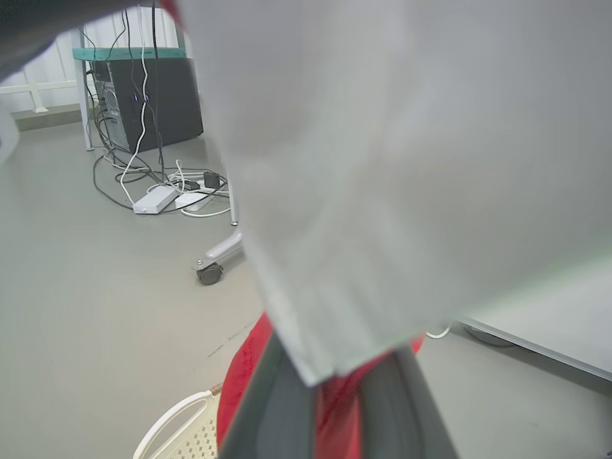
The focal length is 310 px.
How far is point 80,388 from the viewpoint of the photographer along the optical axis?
620 mm

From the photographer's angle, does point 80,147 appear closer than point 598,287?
No

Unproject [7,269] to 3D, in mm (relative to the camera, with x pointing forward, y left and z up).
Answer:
(936, 842, -113)

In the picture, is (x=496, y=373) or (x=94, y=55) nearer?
(x=496, y=373)

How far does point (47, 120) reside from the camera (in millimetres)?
2272

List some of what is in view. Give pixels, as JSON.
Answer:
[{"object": "hanging red cloth", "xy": [343, 408]}]

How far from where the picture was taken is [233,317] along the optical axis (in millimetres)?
768

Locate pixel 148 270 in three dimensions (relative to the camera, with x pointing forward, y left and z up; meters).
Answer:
(0.924, 0.439, -0.115)

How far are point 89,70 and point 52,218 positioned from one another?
73.1 centimetres

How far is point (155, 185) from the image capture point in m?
1.402

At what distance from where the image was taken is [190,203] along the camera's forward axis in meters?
1.255

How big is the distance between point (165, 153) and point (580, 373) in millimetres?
1977

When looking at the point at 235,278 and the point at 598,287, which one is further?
the point at 235,278

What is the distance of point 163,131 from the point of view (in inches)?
71.52

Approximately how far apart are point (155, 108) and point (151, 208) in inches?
27.02

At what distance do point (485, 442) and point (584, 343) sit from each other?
0.876ft

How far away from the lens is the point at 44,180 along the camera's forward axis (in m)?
1.480

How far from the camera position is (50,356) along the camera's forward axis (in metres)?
0.681
